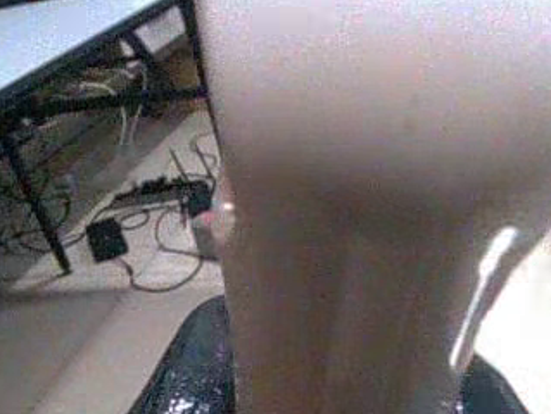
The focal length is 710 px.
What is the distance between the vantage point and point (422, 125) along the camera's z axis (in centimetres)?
6.0

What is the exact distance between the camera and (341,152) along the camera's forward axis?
61mm

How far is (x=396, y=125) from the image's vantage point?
0.060m

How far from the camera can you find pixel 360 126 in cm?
6.0

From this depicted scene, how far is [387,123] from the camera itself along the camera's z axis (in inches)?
2.36
